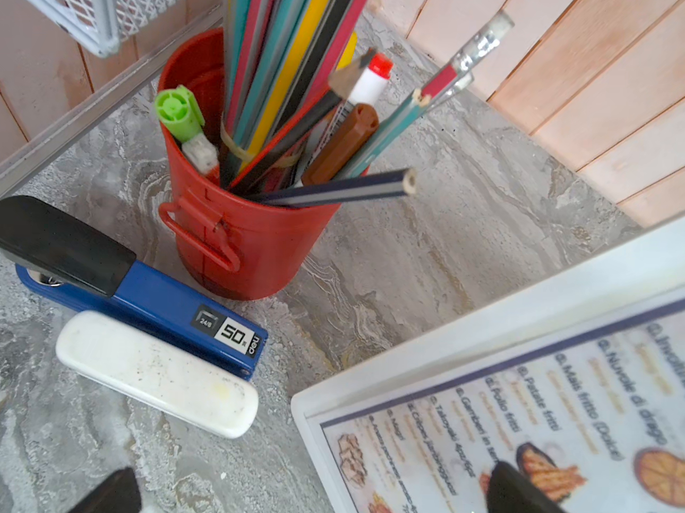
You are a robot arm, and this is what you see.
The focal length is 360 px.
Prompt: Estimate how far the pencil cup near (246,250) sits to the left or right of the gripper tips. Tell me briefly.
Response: 3.2 centimeters left to line up with the pencil cup near (246,250).

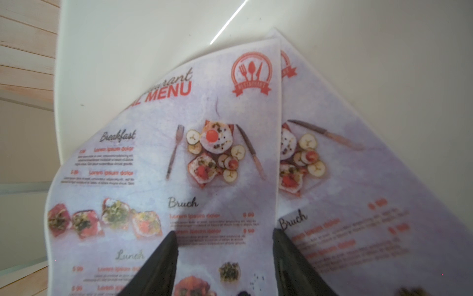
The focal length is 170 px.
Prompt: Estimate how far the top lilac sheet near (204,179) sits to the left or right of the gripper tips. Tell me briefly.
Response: 1.8 centimeters left to line up with the top lilac sheet near (204,179).

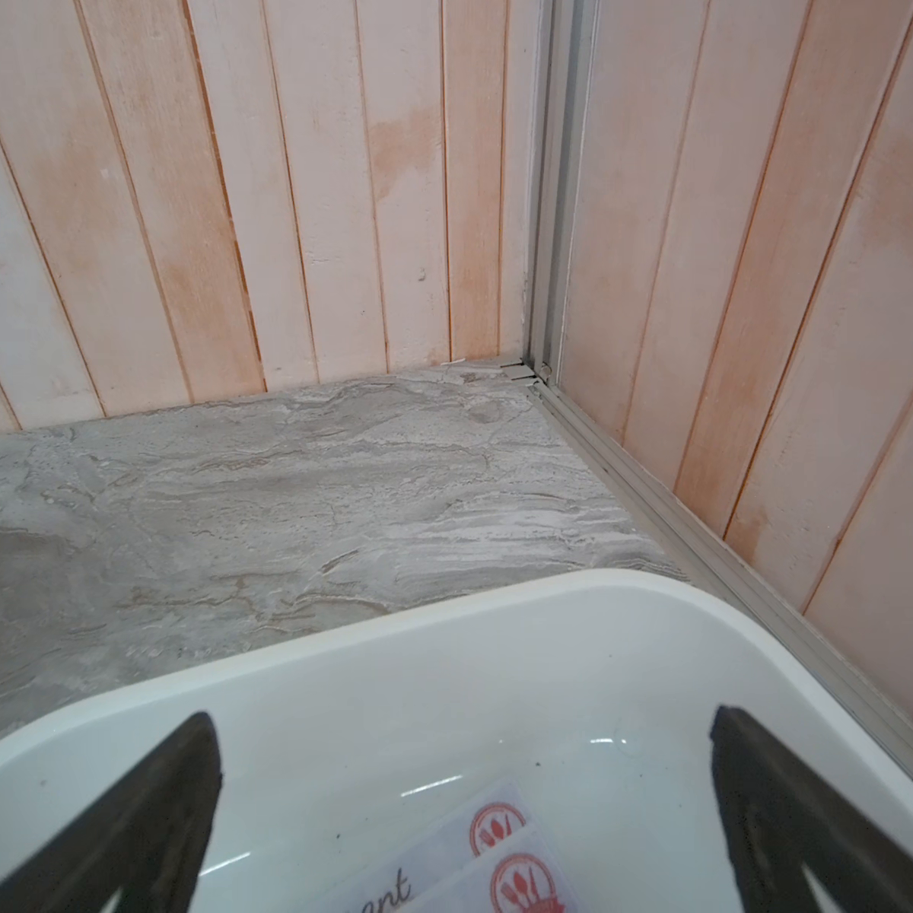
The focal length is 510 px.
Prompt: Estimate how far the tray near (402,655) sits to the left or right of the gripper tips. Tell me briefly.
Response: 2.8 centimeters left to line up with the tray near (402,655).

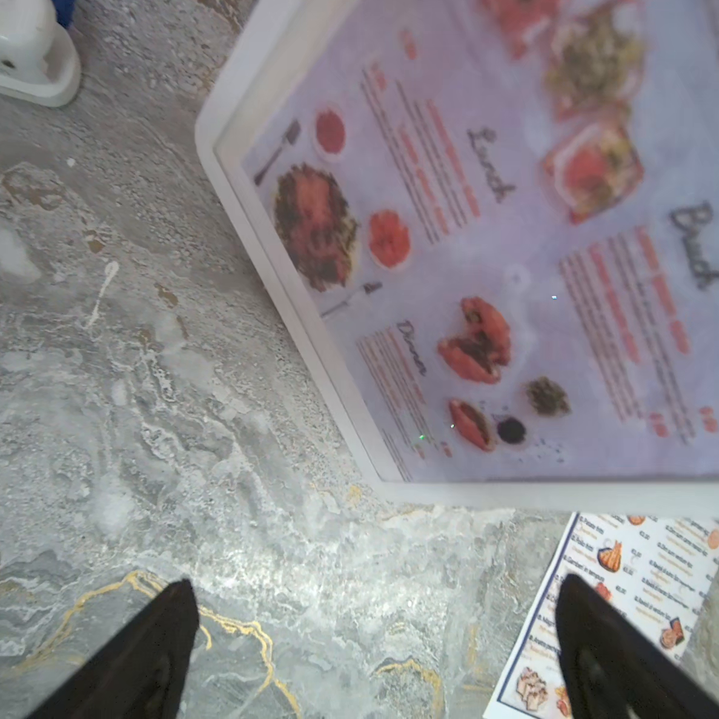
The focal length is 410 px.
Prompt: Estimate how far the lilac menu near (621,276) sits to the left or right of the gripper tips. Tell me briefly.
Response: 5.4 centimeters right to line up with the lilac menu near (621,276).

